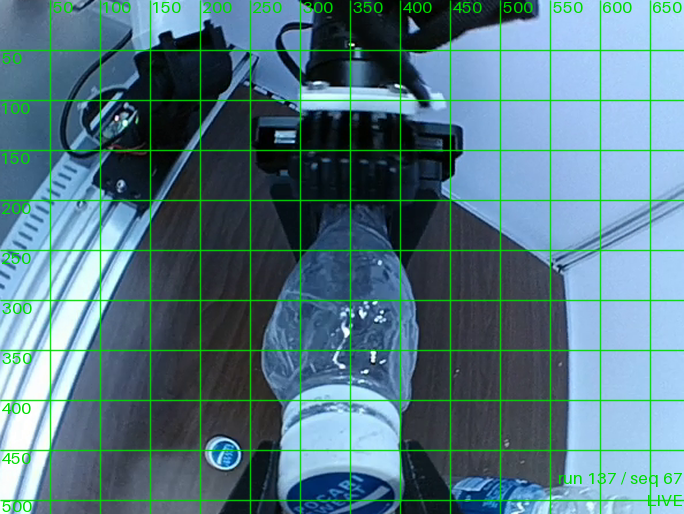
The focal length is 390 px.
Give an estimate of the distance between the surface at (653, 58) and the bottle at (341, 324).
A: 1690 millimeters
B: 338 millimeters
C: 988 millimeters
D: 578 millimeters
D
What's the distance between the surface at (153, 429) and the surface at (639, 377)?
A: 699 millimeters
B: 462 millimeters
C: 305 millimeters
A
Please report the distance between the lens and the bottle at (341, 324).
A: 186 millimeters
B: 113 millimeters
B
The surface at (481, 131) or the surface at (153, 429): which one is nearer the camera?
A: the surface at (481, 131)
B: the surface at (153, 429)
B
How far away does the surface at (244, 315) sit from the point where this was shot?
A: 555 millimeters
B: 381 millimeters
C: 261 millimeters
B
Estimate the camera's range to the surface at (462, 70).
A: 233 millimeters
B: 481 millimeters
B
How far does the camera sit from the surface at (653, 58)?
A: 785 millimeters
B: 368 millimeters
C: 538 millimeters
B
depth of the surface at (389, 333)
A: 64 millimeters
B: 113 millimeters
B
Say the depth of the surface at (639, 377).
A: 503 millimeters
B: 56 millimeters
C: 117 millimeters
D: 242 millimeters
A
